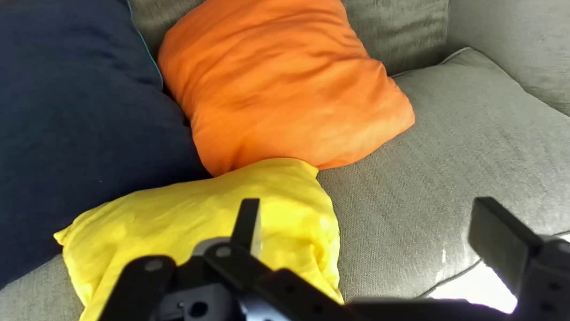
(1) is the yellow pillow @ <291, 223> further away than 25 centimetres from cam
True or false?
Solution: true
(2) Where along the depth axis is point <14, 37>, counting from the camera in cm? No need to be exact.
Solution: The depth is 60 centimetres.
(3) Taking depth into account, what's the distance between point <348, 51> and the yellow pillow @ <291, 223> in cm? No need to be exact.
Solution: 34 centimetres
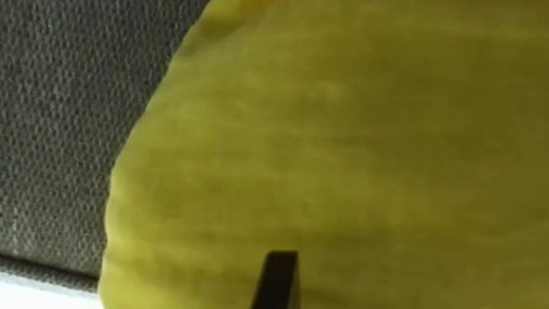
(4) is the yellow pillow @ <500, 97> further away than 7 centimetres from cam
True or false?
Solution: true
(5) Where along the depth axis is point <432, 130>, counting from the camera in cm? No need to be exact.
Solution: The depth is 18 centimetres.
(6) Taking depth into account, what's the distance between the yellow pillow @ <500, 97> and point <116, 136> in cm? No need to be exact.
Solution: 19 centimetres
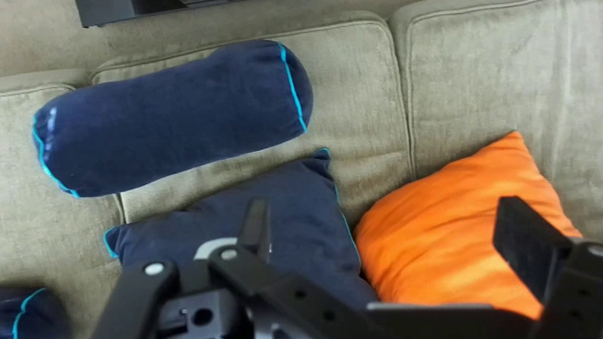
(7) is the square navy pillow @ <290, 213> further away than 29 centimetres from cam
True or false?
Solution: true
(8) Where along the depth axis is the orange pillow @ <451, 225>, counting from the camera in cm? No need to be exact.
Solution: The depth is 70 centimetres.
(9) Taking depth into account, what's the distance between point <19, 113> and the orange pillow @ <451, 225> in cm? No need to be exact.
Solution: 76 centimetres
